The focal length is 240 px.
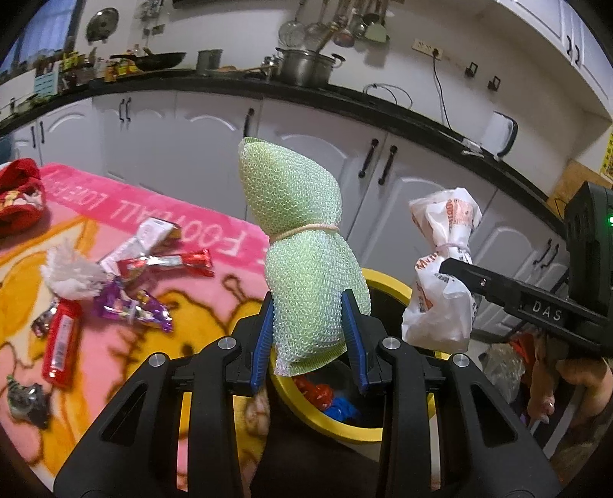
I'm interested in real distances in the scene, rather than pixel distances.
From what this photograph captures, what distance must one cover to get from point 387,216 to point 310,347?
69.1 cm

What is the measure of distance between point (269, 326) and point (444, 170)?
68.5cm

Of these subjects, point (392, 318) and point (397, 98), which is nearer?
point (392, 318)

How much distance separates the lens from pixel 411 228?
71.8 cm

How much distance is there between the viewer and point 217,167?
81.2 cm

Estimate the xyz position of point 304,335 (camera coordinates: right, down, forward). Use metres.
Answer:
(-0.001, 0.040, 0.096)

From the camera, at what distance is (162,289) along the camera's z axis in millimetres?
217

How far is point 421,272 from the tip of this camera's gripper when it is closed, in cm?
9.8

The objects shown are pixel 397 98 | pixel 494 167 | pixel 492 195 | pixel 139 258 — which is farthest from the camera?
pixel 397 98

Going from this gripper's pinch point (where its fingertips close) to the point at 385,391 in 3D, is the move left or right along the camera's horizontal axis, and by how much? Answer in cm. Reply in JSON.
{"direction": "right", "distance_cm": 2.6}

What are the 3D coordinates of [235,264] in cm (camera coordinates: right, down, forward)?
(-8.4, 2.5, 27.2)

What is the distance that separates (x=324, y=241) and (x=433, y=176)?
638mm

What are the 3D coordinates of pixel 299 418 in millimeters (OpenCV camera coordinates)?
(-8, 197, 213)

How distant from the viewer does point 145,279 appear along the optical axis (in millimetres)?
199

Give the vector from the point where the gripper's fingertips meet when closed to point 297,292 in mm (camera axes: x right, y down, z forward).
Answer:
(-3, -14, -31)

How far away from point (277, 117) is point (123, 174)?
3.368ft

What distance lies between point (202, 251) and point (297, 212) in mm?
180

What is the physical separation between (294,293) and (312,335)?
0.020 metres

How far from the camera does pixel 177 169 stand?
2.867 ft

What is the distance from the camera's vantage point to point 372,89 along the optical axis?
2.840 ft

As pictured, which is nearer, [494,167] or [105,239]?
[105,239]

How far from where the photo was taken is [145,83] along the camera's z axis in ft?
2.164

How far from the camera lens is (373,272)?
1.257 ft

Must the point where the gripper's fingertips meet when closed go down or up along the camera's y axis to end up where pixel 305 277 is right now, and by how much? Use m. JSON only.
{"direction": "up", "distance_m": 0.020}

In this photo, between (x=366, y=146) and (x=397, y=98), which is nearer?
(x=366, y=146)

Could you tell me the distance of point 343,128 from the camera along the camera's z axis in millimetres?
612

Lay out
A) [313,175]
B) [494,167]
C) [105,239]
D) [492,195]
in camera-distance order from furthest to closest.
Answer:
[492,195] → [494,167] → [105,239] → [313,175]
